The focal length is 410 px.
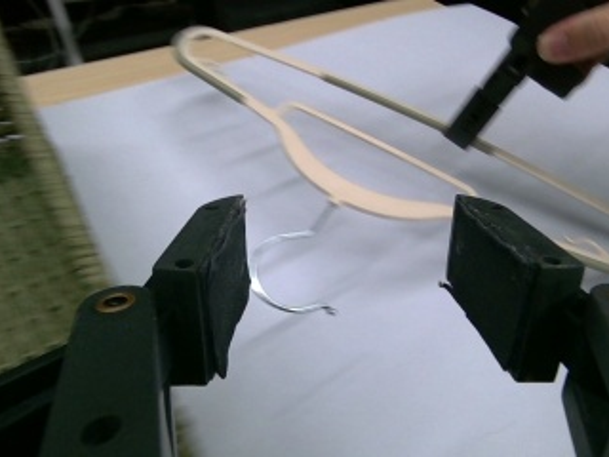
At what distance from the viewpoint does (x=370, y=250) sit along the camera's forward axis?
0.290m

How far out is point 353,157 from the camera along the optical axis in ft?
1.173

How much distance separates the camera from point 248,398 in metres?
0.218

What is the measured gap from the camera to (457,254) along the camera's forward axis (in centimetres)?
10.3

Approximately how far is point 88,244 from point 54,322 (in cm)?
13.5

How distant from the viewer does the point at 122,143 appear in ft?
1.144

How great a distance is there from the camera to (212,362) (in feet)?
0.261

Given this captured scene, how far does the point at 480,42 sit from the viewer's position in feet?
1.762

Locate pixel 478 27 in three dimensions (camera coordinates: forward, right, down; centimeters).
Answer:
(56.9, 24.6, -28.4)

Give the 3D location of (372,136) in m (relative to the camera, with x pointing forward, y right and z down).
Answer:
(0.381, 0.063, -0.086)

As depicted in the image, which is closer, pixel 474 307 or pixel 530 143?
pixel 474 307

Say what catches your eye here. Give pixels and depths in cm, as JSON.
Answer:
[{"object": "thin metal hook", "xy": [275, 301], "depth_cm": 25.7}]

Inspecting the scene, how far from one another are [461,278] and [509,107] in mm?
404

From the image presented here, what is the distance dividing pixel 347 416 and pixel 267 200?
0.164 meters

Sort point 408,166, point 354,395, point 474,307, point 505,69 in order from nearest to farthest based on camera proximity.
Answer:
point 474,307
point 354,395
point 505,69
point 408,166

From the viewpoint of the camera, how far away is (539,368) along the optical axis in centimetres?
7.9

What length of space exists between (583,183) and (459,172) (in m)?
0.114

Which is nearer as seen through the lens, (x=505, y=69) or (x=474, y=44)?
(x=505, y=69)
